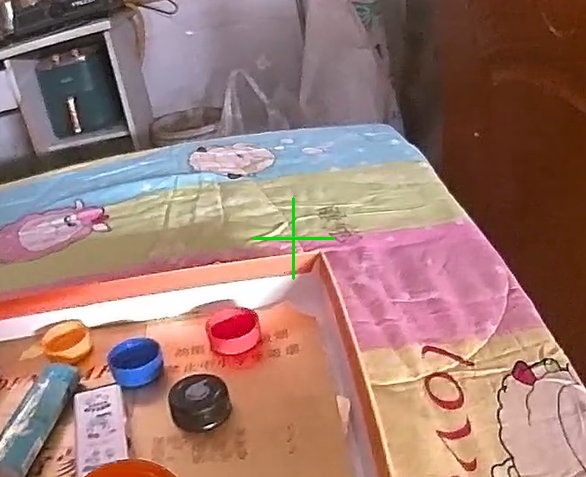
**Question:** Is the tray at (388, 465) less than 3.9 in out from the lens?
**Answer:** No

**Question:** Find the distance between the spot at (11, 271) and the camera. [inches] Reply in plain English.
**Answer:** The z-distance from the camera to the spot at (11, 271) is 16.2 in.

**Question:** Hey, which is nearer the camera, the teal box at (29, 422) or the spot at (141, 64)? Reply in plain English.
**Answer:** Comparing how far the teal box at (29, 422) and the spot at (141, 64) are from the camera, the nearer is the teal box at (29, 422).

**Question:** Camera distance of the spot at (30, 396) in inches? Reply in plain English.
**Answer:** The spot at (30, 396) has a depth from the camera of 9.8 in.

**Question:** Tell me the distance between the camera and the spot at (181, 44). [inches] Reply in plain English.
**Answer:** Measured from the camera, the spot at (181, 44) is 76.7 in away.

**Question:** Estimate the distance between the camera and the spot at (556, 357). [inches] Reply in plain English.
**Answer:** The z-distance from the camera to the spot at (556, 357) is 11.3 in.

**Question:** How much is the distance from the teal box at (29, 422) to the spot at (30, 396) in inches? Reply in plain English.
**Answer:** As the crow flies, the teal box at (29, 422) to the spot at (30, 396) is 0.8 in.

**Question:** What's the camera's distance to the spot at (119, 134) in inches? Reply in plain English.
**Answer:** The image puts the spot at (119, 134) at a depth of 66.7 in.

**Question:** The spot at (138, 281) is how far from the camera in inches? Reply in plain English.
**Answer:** The depth of the spot at (138, 281) is 12.4 in.

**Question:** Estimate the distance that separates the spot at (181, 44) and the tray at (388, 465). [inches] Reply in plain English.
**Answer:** Going straight from the spot at (181, 44) to the tray at (388, 465) covers 77.9 in.

